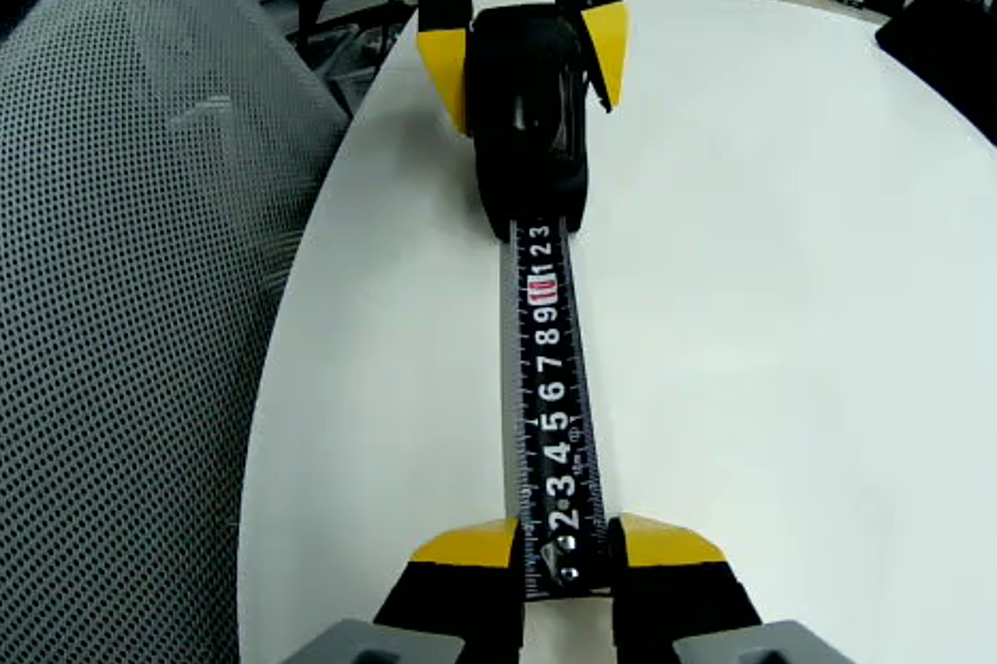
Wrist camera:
### Quick one: is the numbered blade at (564, 522) under 1 cm wide? Reply YES or NO.
NO.

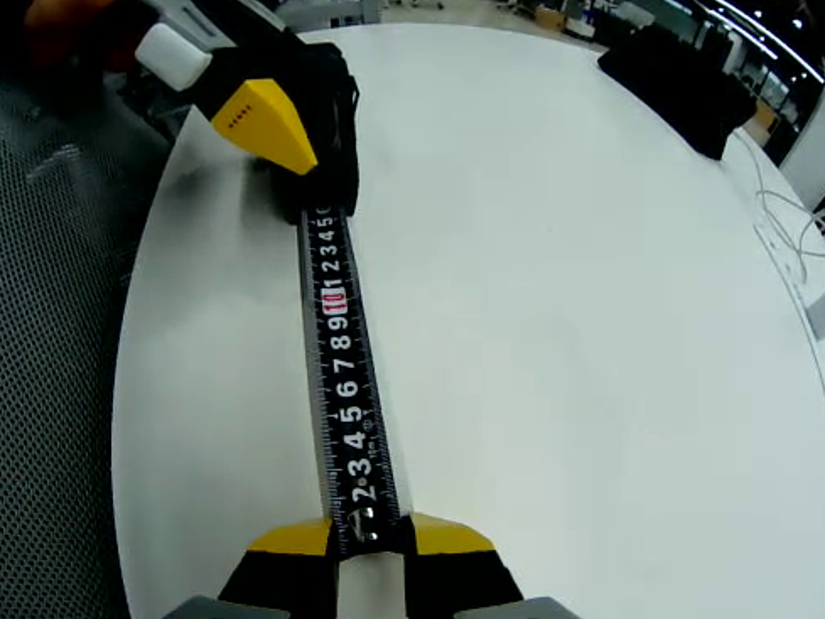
### Quick one: is the black tape measure at (353, 442) under 6 cm wide? Reply YES or NO.
YES.

